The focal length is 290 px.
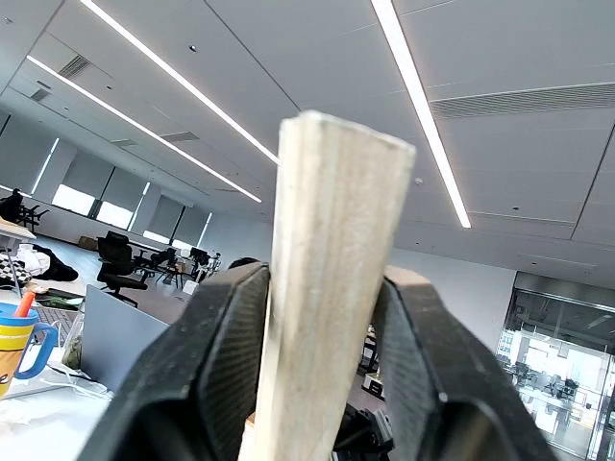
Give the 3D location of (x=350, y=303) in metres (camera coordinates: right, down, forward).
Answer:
(0.010, 0.014, 0.080)

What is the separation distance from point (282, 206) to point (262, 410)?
69 millimetres

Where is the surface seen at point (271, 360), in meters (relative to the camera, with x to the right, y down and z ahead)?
(-0.013, 0.034, 0.090)

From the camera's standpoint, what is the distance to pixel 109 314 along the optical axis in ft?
2.208

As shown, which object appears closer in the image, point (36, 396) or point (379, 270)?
point (379, 270)

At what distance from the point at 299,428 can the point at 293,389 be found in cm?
1.5

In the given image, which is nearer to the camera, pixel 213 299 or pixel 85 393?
pixel 213 299

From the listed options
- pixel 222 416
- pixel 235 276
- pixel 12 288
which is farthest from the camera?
pixel 12 288

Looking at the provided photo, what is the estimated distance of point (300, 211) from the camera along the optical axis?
72mm

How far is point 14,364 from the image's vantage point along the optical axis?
1.488ft

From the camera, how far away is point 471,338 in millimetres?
61

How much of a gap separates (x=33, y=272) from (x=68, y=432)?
1159mm

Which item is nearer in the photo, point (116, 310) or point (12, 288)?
point (116, 310)

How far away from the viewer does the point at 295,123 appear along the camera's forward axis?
0.228 feet

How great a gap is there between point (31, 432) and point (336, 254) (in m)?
0.716

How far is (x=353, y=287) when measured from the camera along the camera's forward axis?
78mm

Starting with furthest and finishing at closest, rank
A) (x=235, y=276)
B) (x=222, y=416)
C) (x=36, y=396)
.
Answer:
(x=36, y=396) > (x=235, y=276) > (x=222, y=416)

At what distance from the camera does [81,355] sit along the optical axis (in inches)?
28.70

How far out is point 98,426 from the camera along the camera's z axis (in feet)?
0.152

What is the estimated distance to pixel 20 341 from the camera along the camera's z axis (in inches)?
17.71

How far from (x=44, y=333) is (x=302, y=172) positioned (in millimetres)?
676

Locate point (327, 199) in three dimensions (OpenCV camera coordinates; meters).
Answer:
(0.003, -0.013, 0.070)
